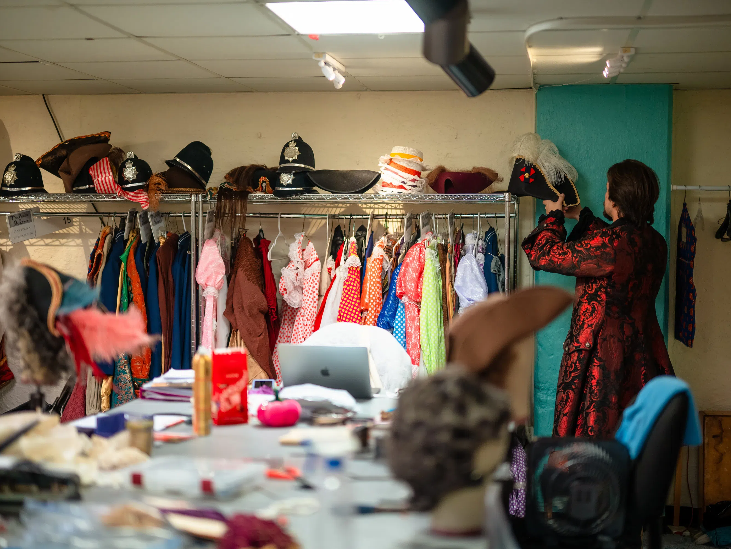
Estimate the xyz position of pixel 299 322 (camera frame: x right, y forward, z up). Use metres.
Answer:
(-0.40, 4.17, -0.29)

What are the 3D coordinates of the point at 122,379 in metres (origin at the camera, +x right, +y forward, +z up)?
(-1.53, 4.30, -0.66)

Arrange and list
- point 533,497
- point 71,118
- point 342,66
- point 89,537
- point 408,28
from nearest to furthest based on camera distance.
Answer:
1. point 89,537
2. point 533,497
3. point 408,28
4. point 342,66
5. point 71,118

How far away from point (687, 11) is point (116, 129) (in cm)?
372

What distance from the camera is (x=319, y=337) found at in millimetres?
3243

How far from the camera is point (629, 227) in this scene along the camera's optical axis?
3.38 metres

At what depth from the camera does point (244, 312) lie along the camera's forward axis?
13.5ft

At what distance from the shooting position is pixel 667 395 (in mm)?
1878

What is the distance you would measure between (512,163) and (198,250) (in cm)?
200

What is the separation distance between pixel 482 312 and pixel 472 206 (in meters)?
2.95

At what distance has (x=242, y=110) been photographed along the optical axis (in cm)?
475

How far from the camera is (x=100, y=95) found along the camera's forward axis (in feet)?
16.1

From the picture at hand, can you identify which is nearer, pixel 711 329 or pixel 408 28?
pixel 408 28

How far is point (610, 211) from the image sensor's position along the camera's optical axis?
3.60 m

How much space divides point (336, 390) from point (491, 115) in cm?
255

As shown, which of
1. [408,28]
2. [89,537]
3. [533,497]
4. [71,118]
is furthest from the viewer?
[71,118]

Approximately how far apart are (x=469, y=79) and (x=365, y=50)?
1.22 m

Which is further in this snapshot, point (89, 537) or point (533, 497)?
point (533, 497)

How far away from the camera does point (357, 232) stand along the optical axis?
4399 millimetres

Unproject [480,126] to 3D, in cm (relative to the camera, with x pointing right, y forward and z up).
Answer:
(76, 449, 97)

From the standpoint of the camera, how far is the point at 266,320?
4.31 m

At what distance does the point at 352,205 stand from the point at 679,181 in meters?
2.10

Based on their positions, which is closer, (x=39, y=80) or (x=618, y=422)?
(x=618, y=422)
